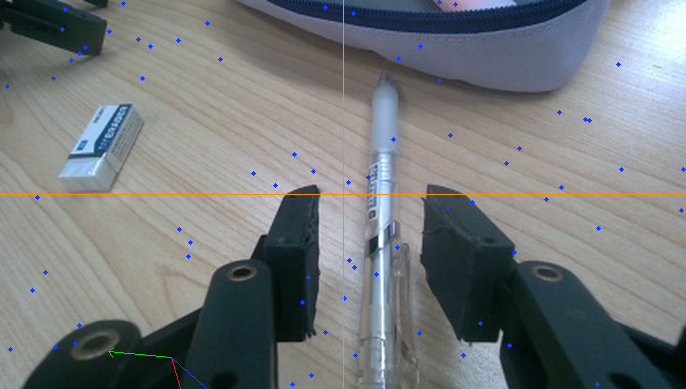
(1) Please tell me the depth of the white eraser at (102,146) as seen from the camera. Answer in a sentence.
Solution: Its depth is about 149 mm.
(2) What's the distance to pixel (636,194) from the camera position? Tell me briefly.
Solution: Roughly 125 mm.
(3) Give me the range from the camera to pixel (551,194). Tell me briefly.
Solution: 129 mm.
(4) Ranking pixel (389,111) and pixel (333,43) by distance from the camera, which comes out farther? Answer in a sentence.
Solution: It's pixel (333,43).
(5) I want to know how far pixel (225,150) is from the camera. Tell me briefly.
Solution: Approximately 157 mm.
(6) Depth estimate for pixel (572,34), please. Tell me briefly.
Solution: Looks like 136 mm.
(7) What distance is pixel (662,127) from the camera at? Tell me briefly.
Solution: Around 142 mm.
